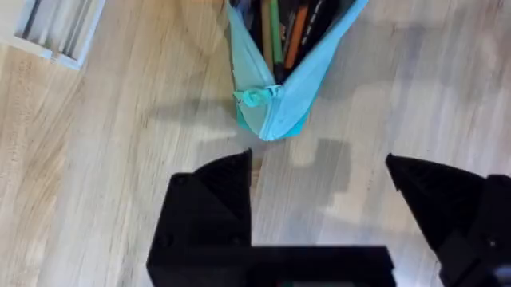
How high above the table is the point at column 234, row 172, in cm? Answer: 23.8
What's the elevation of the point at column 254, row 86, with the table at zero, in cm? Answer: 8.0
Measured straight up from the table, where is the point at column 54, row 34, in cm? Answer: 2.3
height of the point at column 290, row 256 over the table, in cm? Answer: 28.6
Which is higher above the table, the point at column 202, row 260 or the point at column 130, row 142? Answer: point at column 202, row 260
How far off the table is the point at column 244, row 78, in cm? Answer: 7.2
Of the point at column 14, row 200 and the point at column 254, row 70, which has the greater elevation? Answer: point at column 254, row 70
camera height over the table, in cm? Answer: 35.9
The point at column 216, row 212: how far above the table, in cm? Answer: 26.4
